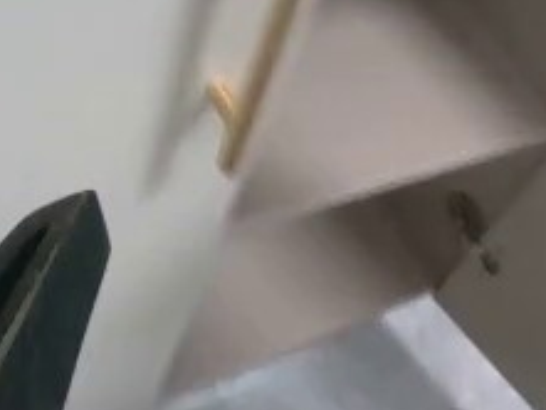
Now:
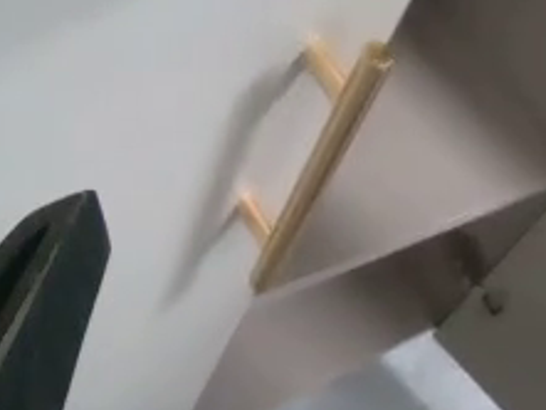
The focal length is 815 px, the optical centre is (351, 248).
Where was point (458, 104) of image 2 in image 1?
[452, 54]
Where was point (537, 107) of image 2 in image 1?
[532, 61]
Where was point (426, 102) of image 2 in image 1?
[419, 50]
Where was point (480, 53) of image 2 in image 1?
[478, 8]
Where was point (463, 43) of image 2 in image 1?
out of view
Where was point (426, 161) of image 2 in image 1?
[416, 104]
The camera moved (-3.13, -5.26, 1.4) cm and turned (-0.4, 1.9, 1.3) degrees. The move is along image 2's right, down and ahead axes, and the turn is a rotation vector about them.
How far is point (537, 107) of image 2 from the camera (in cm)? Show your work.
In image 1: (532, 61)
Lens distortion: small
With the camera's turn undone = (532, 61) rotated by (0.4, -1.9, -1.3) degrees = (500, 53)
Disparity in y = 53 − 107 = -54 px
Pixels from centre = 53 − 248 = -195 px
Depth = (focal length × move down − pixels from centre × move ahead) ÷ disparity = (815 × (-5.26) − (-195) × 1.4) ÷ (-54) = (-4286.9 − (-273)) ÷ (-54) = -4013.9 ÷ (-54) = 74.3 cm
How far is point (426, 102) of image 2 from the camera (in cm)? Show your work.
In image 1: (419, 50)
Lens distortion: small
With the camera's turn undone = (419, 50) rotated by (0.4, -1.9, -1.3) degrees = (387, 43)
Disparity in y = 43 − 102 = -59 px
Pixels from centre = 43 − 248 = -205 px
Depth = (focal length × move down − pixels from centre × move ahead) ÷ disparity = (815 × (-5.26) − (-205) × 1.4) ÷ (-59) = (-4286.9 − (-287)) ÷ (-59) = -3999.9 ÷ (-59) = 67.8 cm
